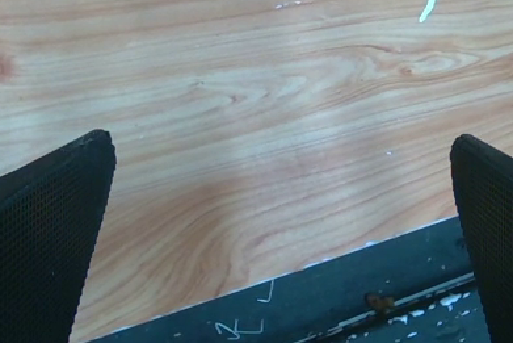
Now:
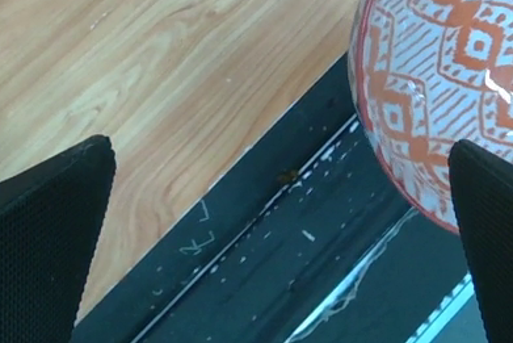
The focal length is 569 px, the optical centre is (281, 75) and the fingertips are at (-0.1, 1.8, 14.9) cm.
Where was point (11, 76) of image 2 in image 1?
[159, 3]
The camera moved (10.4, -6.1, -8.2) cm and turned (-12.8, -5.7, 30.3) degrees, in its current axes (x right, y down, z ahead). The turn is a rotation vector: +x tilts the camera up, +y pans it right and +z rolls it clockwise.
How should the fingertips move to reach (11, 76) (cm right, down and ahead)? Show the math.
Same point in image 1: (159, 3)
Lens distortion: small
Corrected for the turn = (159, 3) rotated by (12.8, 5.7, -30.3) degrees = (158, -63)
Shift in x = 158 - 11 = 147 px
Pixels from centre = 158 - 281 = -123 px
Depth = (focal length × move right - pixels from centre × move ahead) / shift = (569 × 10.4 - (-123) × (-8.2)) / 147 = (5917.6 - 1008.6) / 147 = 4909 / 147 = 33.4 cm
Right of the camera ≈ -16.0 cm
Down from the camera ≈ 0.1 cm
Offset = (right, down, depth) - fingertips = (-16.0, 0.1, 33.4) - (-0.1, 1.8, 14.9) = (-15.9, -1.7, 18.5) cm
If I closed now, would that point be between the fingertips? no
